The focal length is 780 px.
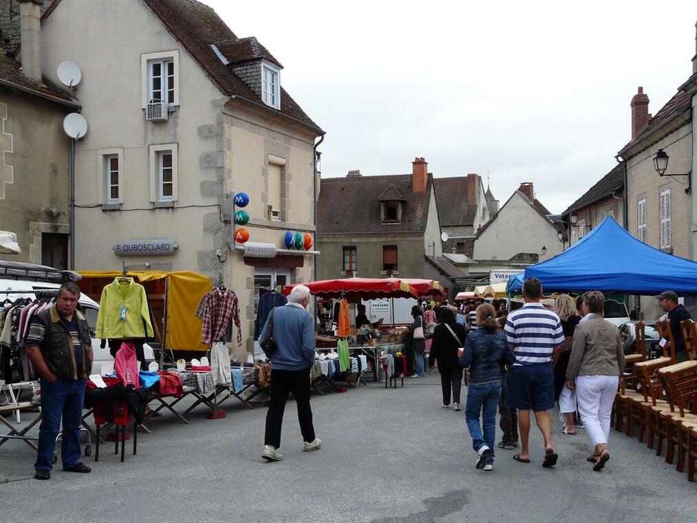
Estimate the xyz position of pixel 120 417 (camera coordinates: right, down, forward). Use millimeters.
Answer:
(-2413, 1646, 8266)

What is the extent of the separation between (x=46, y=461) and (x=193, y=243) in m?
12.1

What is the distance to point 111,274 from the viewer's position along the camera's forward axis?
16859 mm

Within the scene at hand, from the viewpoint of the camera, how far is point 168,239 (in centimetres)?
1942

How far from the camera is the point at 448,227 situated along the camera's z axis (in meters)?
59.5

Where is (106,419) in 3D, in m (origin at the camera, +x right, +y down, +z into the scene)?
(-2.58, 1.69, 8.35)

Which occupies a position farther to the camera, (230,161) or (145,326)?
(230,161)

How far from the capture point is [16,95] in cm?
1833

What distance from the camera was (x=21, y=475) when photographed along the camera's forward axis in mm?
7590

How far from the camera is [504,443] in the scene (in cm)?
905

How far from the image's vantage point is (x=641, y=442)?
368 inches

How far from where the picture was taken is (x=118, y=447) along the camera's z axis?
9109 millimetres

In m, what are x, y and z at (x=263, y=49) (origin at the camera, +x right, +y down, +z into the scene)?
(-2.35, -5.88, 21.73)

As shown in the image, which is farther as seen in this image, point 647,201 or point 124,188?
point 647,201

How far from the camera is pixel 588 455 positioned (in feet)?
28.2

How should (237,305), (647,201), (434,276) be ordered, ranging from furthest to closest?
1. (434,276)
2. (647,201)
3. (237,305)

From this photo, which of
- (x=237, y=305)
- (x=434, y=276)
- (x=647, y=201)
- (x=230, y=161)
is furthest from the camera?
(x=434, y=276)

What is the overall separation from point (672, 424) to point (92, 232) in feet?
51.7

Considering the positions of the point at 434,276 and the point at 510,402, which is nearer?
the point at 510,402

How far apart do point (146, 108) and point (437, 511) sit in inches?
617

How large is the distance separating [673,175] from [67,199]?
15772mm

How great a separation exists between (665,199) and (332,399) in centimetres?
1281

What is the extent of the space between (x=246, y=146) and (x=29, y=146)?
5.19 m
